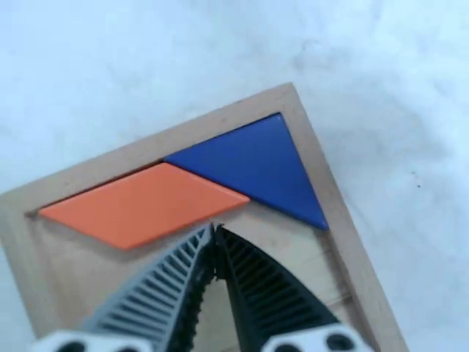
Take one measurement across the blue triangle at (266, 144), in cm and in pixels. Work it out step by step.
Real span ≈ 3.4 cm
Edge pixels: (245, 194), (280, 113)
Span in the image = √((280 − 245)² + (194 − 113)²) = 88 px
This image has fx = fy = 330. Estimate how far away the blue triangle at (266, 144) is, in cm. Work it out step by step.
Distance = focal length × real span / span in the image = 330 × 3.4 / 88 = 12.8 cm
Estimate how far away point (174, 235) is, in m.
0.126
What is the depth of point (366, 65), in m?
0.142
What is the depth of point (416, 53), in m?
0.144
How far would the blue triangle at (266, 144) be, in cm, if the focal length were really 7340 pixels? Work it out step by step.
Distance = focal length × real span / span in the image = 7340 × 3.4 / 88 = 283.6 cm
